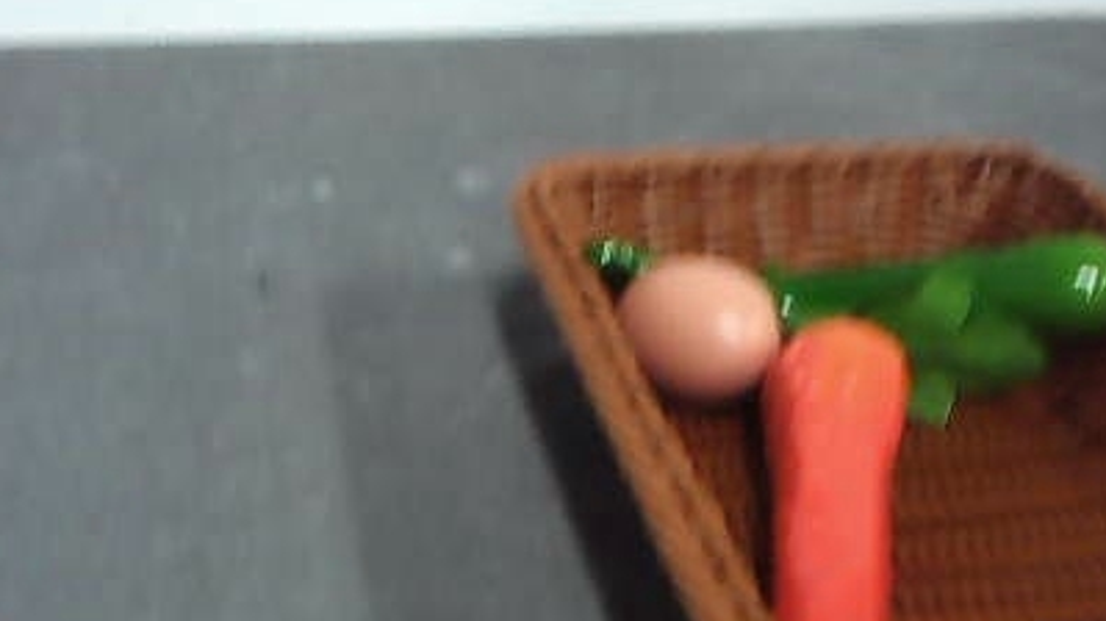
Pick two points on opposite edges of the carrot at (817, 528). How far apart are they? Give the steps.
Actual span ≈ 2.8 cm
Endpoints: (774, 525), (890, 535)
Span in the image = √((890 - 774)² + (535 - 525)²) = 116 px
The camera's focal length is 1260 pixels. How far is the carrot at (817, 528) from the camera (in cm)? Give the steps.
Depth = focal length × actual span / span in the image = 1260 × 2.8 / 116 = 30.4 cm
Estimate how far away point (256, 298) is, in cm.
45.9
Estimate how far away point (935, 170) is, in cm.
43.7
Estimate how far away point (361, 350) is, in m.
0.432
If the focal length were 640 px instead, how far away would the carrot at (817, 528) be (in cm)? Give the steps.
Depth = focal length × actual span / span in the image = 640 × 2.8 / 116 = 15.4 cm
